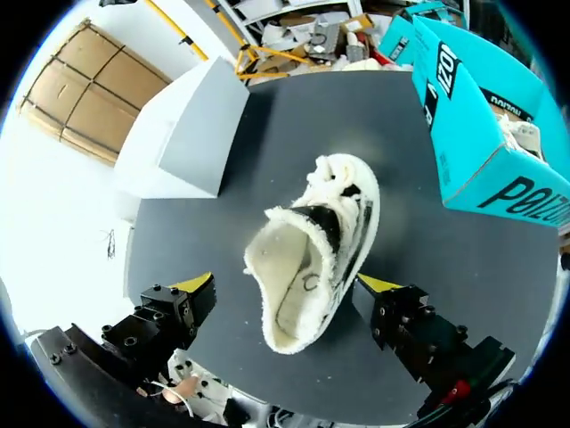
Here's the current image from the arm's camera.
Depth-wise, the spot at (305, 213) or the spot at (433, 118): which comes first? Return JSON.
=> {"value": "spot at (305, 213)"}
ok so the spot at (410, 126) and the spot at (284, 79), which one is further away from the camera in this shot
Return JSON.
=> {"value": "spot at (284, 79)"}
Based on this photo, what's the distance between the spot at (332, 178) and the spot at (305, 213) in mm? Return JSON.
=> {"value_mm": 80}
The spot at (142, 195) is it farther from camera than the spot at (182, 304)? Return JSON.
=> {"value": true}
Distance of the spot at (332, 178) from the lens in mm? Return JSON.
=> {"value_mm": 192}
